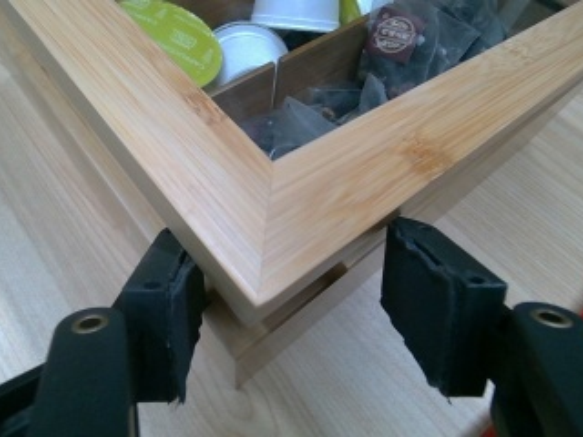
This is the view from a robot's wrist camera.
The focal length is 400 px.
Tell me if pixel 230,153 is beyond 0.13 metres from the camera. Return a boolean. false
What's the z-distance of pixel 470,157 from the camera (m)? It's 0.107 metres away.
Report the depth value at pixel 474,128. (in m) Pixel 474,128 sits about 0.107 metres away.
